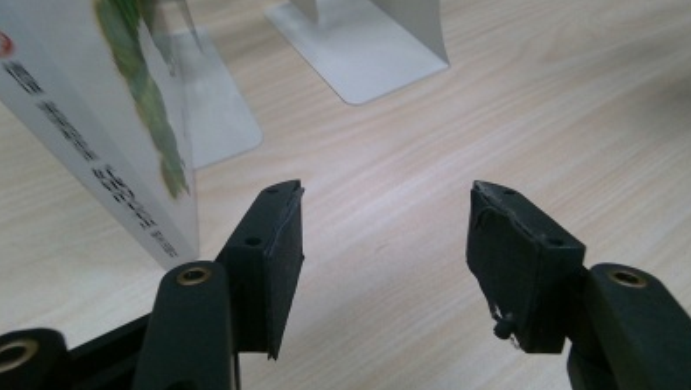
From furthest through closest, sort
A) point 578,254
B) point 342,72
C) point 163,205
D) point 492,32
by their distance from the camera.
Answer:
point 492,32, point 342,72, point 163,205, point 578,254

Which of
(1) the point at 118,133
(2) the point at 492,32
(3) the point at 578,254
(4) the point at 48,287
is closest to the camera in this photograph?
(3) the point at 578,254

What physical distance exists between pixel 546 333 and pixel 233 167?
17.9 cm

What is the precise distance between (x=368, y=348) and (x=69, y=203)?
0.557ft

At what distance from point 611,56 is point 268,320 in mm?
329

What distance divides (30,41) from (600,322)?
0.427 feet

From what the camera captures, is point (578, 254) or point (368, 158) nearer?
point (578, 254)

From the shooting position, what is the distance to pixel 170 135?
0.599ft

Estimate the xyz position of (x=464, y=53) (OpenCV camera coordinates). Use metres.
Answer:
(0.089, -0.106, 0.281)

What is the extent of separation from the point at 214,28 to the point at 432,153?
198 millimetres

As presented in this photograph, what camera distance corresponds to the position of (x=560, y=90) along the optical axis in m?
0.259

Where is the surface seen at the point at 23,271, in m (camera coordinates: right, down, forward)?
(-0.149, 0.036, 0.178)

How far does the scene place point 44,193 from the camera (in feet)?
0.669

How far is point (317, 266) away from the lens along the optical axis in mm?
182

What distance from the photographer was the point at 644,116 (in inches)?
9.66

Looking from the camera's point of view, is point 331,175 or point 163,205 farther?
point 331,175

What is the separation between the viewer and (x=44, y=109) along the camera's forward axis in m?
0.100

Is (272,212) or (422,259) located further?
(422,259)

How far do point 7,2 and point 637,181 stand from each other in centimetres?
27.6

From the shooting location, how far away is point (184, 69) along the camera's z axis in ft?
0.864

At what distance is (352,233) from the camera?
192mm

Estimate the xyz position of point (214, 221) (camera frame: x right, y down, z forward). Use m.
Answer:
(-0.067, 0.013, 0.195)

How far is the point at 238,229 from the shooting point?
3.15 inches
